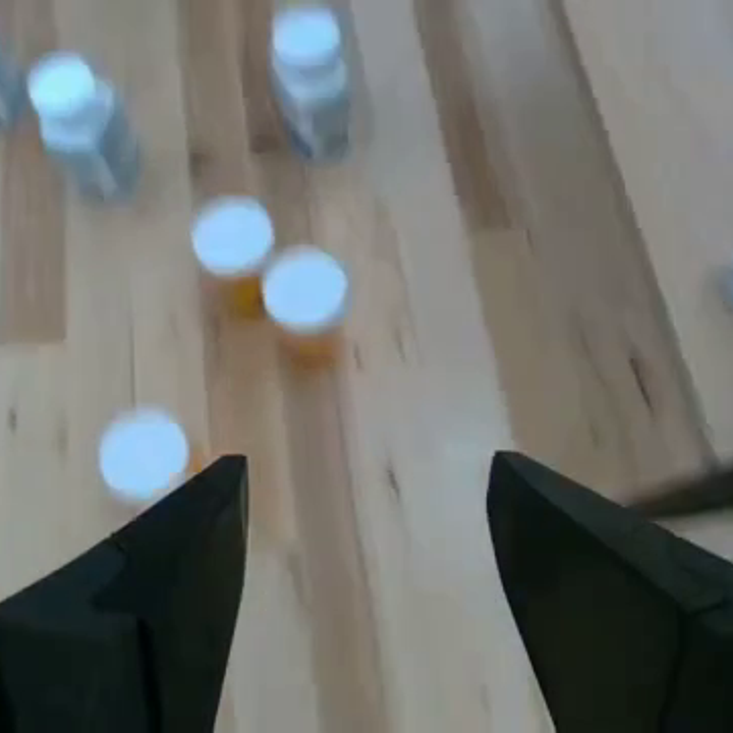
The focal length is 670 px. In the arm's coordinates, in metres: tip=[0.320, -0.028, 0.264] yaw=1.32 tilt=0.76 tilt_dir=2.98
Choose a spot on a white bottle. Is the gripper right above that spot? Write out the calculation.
White bottle: at (310, 70)
Going straight down, the gripper lands at: (370, 603)
Offset right in the image ~ -0.026 m
Offset up in the image ~ 0.287 m
Image right, in the arm's axes = (cos(yaw), sin(yaw)) = (cos(1.32), sin(1.32)) = (0.248, 0.969)
Image up, in the arm's axes = (-sin(yaw), cos(yaw)) = (-0.969, 0.248)
Move = offset right * image right + offset up * image up = -0.026 * (0.248, 0.969) + 0.287 * (-0.969, 0.248) = (-0.285, 0.046) m
Goal = tip + move = (0.320, -0.028) + (-0.285, 0.046) = (0.035, 0.018) m
Length of the move = sqrt((-0.285)**2 + 0.046**2) = 0.289 m
Lined up (within 0.02 m)? 0.289 >= 0.02, so no
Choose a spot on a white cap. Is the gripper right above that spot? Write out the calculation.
White cap: at (306, 282)
Going straight down, the gripper lands at: (370, 603)
Offset right in the image ~ -0.029 m
Offset up in the image ~ 0.156 m
Image right, in the arm's axes = (cos(yaw), sin(yaw)) = (cos(1.32), sin(1.32)) = (0.248, 0.969)
Image up, in the arm's axes = (-sin(yaw), cos(yaw)) = (-0.969, 0.248)
Move = offset right * image right + offset up * image up = -0.029 * (0.248, 0.969) + 0.156 * (-0.969, 0.248) = (-0.158, 0.011) m
Goal = tip + move = (0.320, -0.028) + (-0.158, 0.011) = (0.162, -0.017) m
Length of the move = sqrt((-0.158)**2 + 0.011**2) = 0.158 m
Lined up (within 0.02 m)? 0.158 >= 0.02, so no
